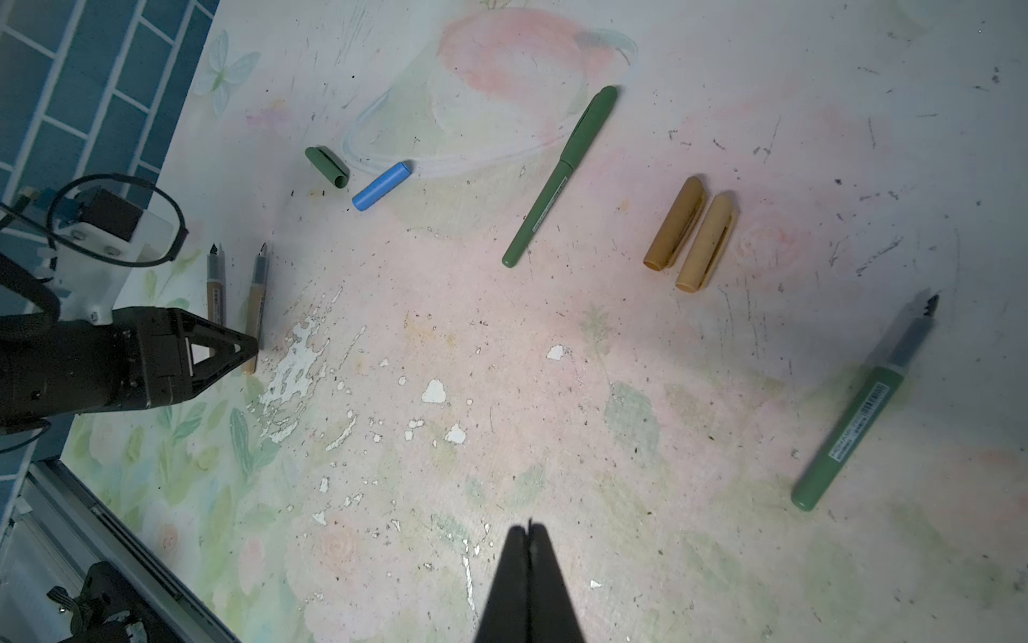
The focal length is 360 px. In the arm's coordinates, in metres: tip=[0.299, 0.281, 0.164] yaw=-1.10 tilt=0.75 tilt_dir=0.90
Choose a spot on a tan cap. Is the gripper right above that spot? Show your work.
Tan cap: pixel (683, 215)
Spot straight below the gripper: (603, 467)
Offset right in the image ≈ 0.060 m
Offset up in the image ≈ 0.147 m
Image right, in the arm's axes = (cos(yaw), sin(yaw)) = (cos(-1.10), sin(-1.10)) = (0.454, -0.891)
Image up, in the arm's axes = (-sin(yaw), cos(yaw)) = (0.891, 0.454)
Move = offset right · image right + offset up · image up = 0.060 · (0.454, -0.891) + 0.147 · (0.891, 0.454) = (0.158, 0.013) m
New position = tip + move = (0.299, 0.281) + (0.158, 0.013) = (0.457, 0.294) m
Length of the move = √(0.158² + 0.013²) = 0.159 m
Lined up (within 0.02 m)? 0.159 ≥ 0.02, so no
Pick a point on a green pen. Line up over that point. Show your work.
Green pen: pixel (601, 103)
Spot straight below the gripper: (603, 467)
Offset right in the image ≈ 0.013 m
Offset up in the image ≈ 0.236 m
Image right, in the arm's axes = (cos(yaw), sin(yaw)) = (cos(-1.10), sin(-1.10)) = (0.454, -0.891)
Image up, in the arm's axes = (-sin(yaw), cos(yaw)) = (0.891, 0.454)
Move = offset right · image right + offset up · image up = 0.013 · (0.454, -0.891) + 0.236 · (0.891, 0.454) = (0.216, 0.096) m
New position = tip + move = (0.299, 0.281) + (0.216, 0.096) = (0.515, 0.377) m
Length of the move = √(0.216² + 0.096²) = 0.236 m
Lined up before the move (within 0.02 m)? 0.236 ≥ 0.02, so no
